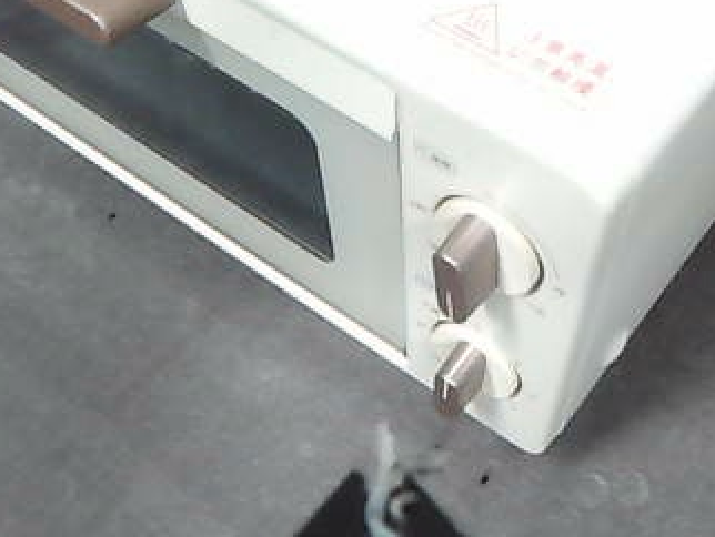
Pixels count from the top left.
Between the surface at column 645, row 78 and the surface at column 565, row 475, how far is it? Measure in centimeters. 20.6 centimeters
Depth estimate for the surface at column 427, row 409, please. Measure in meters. 0.425 meters
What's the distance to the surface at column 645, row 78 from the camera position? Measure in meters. 0.248 meters
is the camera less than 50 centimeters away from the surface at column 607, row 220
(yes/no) yes
